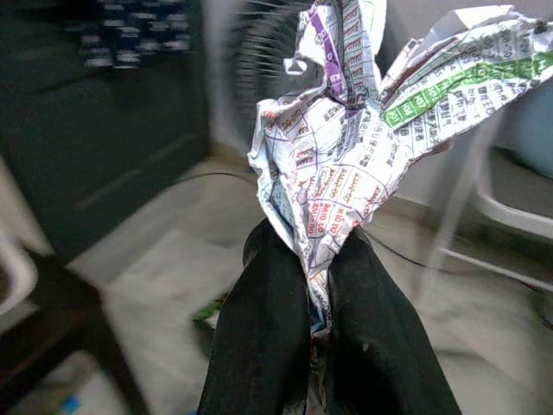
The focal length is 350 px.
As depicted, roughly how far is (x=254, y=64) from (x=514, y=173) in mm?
725

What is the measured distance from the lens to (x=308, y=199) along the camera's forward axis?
71mm

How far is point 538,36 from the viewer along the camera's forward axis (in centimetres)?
7.1

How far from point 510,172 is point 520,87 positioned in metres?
0.93

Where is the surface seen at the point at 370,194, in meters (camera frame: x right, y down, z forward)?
(0.019, -0.002, 0.072)

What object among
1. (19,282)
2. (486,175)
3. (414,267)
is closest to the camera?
(19,282)

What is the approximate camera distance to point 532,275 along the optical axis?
104.8cm

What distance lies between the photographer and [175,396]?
79.5 cm

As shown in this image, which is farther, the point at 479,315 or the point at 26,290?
the point at 479,315

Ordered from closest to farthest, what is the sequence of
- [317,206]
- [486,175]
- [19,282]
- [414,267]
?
[317,206], [19,282], [486,175], [414,267]

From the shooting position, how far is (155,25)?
96.5 cm

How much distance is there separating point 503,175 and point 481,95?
0.91 metres

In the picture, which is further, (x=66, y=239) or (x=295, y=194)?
(x=66, y=239)

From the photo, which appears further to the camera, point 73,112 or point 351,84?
point 73,112

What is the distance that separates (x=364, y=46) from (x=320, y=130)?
0.077 feet

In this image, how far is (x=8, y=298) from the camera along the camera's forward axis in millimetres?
362

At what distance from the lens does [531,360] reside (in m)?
0.86

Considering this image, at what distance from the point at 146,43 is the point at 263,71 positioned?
0.65 metres

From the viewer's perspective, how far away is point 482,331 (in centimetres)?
90.2

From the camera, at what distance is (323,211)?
6.9cm

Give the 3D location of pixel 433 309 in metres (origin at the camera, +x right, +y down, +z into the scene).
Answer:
(0.425, 0.281, 0.944)

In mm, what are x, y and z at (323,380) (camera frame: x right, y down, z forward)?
(9, 34, 67)
